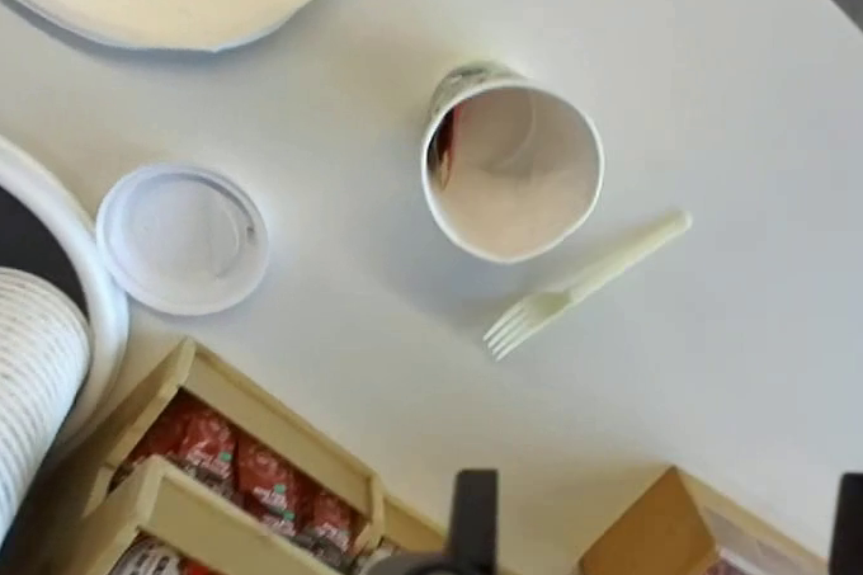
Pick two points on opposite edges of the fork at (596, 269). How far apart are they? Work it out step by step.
Actual size ≈ 14.8 cm
Opposite edges: (488, 345), (683, 210)
Size in the image = √((683 − 488)² + (345 − 210)²) = 237 px
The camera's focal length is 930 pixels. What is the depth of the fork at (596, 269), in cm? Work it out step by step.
Distance = focal length × actual size / size in the image = 930 × 14.8 / 237 = 58.1 cm
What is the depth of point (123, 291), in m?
0.551
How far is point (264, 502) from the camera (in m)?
0.551
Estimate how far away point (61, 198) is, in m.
0.512
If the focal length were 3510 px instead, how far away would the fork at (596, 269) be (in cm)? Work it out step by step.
Distance = focal length × actual size / size in the image = 3510 × 14.8 / 237 = 219.2 cm
